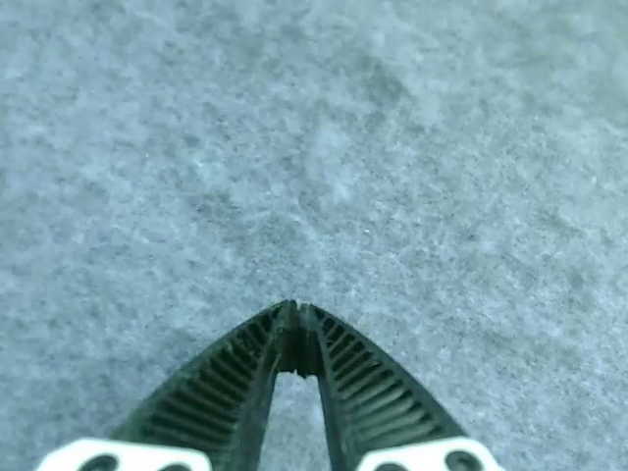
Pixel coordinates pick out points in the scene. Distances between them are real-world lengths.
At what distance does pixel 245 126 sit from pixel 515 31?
103mm

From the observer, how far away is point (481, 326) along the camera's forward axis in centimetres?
14.1

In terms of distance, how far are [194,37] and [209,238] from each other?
6.8 cm

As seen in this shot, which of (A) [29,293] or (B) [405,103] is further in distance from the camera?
(B) [405,103]

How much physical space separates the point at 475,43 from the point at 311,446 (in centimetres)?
14.5

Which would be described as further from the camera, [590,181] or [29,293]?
[590,181]

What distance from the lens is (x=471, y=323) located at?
14.1 cm

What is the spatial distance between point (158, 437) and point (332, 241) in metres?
0.077

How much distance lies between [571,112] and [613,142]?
1.8 centimetres

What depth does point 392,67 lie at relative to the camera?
15.3cm

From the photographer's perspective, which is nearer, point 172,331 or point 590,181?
point 172,331

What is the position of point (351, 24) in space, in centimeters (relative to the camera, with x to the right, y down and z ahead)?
(0.9, -7.3, 15.3)

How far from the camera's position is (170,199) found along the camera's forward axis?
0.138 m

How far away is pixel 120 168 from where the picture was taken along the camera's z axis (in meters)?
0.139

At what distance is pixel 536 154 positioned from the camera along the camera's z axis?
0.153 m

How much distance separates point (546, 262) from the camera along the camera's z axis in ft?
0.480

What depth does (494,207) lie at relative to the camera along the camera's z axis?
0.148 metres

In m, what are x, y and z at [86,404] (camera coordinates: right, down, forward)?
(-0.068, 0.048, 0.126)

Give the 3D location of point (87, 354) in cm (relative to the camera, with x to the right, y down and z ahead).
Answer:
(-6.9, 3.4, 12.9)

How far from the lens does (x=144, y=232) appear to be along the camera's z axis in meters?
0.136

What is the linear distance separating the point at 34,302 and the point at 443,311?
12.3 cm
